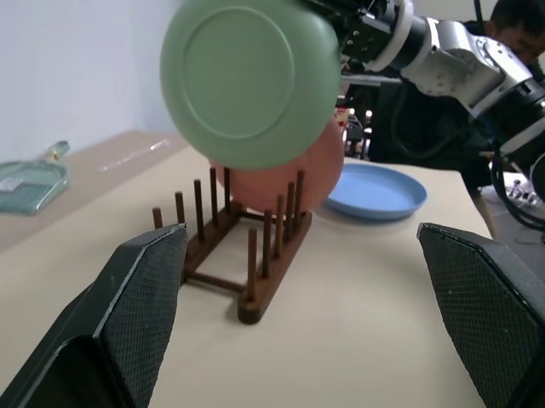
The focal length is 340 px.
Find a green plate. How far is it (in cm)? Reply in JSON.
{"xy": [250, 67], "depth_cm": 28.3}
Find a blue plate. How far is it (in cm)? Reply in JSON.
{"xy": [370, 191], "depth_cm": 58.3}
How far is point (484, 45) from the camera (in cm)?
31.9
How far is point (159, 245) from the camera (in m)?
0.081
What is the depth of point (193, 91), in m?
0.300
